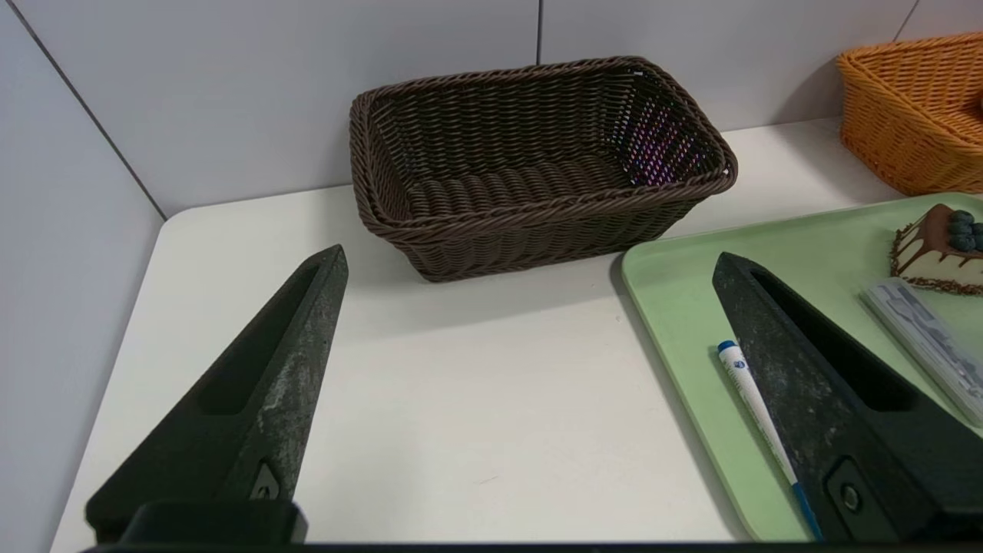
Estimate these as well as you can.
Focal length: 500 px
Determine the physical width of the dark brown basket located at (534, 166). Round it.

roughly 19 cm

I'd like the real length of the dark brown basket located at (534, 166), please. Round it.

roughly 30 cm

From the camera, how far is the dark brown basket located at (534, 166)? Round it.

roughly 53 cm

